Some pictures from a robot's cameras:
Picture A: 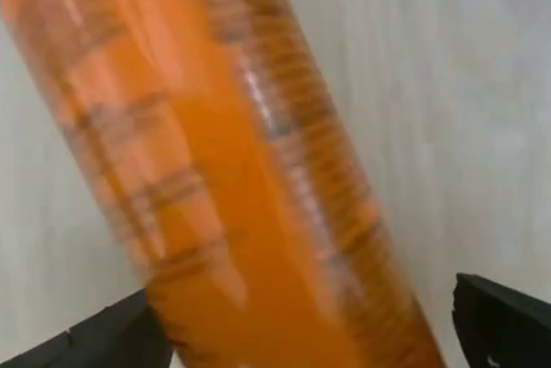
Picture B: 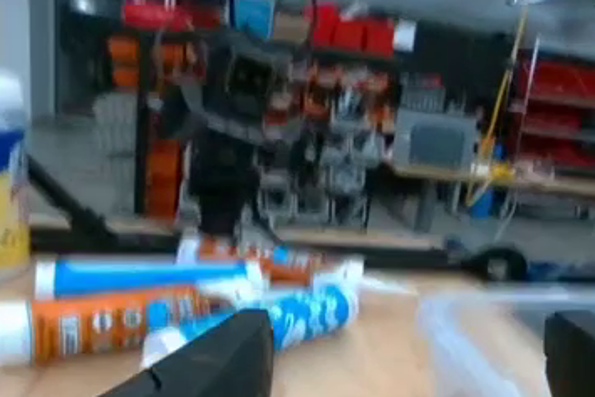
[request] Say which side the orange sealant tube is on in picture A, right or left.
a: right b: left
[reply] b
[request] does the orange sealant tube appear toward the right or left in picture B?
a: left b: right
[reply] a
